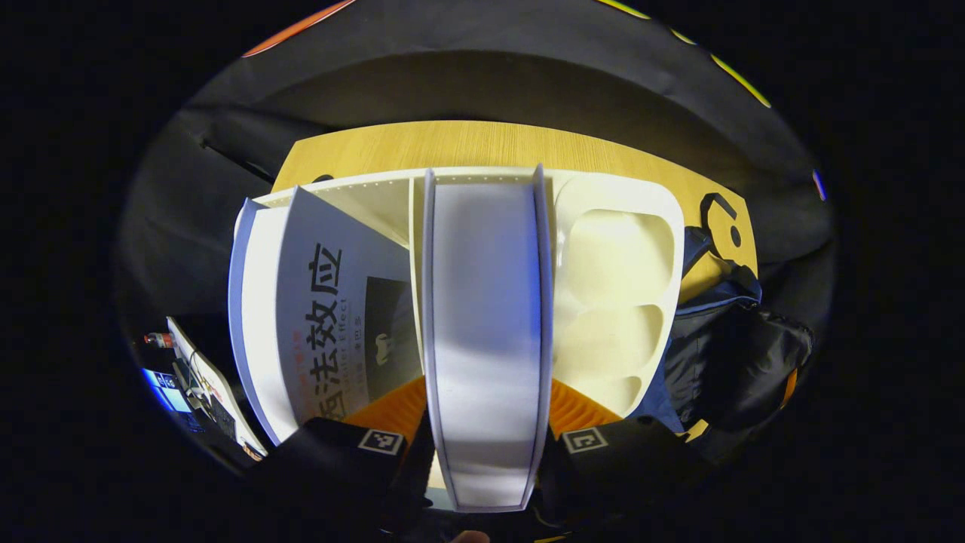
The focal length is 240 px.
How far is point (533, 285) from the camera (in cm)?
8.4
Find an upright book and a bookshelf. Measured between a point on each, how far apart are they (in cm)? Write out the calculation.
Upright book: pixel (486, 332), depth: about 8.2 cm
Bookshelf: pixel (615, 257), depth: about 12.2 cm
Offset in the image plane: about 8.3 cm
Depth offset = 12.2 - 8.2 = 4.0 cm
Straight-line distance = sqrt(offset in the image plane^2 + depth offset^2) = sqrt(8.3^2 + 4.0^2) = 9.2 cm
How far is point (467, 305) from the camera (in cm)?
8.4
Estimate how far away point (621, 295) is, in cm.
12.0
